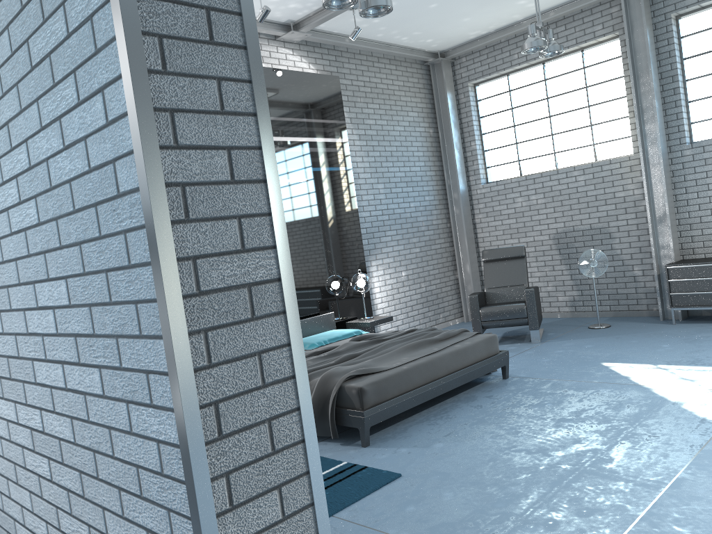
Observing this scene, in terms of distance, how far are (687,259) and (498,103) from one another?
133 inches

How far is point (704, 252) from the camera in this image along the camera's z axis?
713cm

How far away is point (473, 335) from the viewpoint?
18.6ft

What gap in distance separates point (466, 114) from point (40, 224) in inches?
324

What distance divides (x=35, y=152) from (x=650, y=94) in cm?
720

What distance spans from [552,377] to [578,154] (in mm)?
3932

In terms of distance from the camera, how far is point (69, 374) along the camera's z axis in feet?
5.12

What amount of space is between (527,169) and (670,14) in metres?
2.55

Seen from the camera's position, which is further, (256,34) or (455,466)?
(455,466)

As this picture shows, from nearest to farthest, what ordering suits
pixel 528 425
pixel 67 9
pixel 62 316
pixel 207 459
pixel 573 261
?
pixel 207 459 → pixel 67 9 → pixel 62 316 → pixel 528 425 → pixel 573 261

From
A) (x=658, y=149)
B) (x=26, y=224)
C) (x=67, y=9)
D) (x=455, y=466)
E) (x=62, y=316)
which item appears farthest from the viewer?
(x=658, y=149)

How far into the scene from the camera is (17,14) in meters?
1.50

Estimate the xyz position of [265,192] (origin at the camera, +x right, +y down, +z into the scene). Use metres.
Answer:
(-0.20, -0.16, 1.33)

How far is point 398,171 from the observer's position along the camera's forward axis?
28.1ft

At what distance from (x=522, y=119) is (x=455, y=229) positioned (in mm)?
1834

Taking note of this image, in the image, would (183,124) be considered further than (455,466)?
No

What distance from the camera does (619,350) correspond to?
6.09 m

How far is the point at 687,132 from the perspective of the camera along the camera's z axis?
7.16m

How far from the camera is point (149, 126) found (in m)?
1.15

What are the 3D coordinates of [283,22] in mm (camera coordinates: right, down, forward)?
(-821, -2761, 6967)

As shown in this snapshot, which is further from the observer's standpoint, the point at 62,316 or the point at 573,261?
the point at 573,261

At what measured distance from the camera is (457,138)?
9.06 meters

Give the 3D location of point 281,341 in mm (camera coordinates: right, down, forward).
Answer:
(-161, 162, 1337)
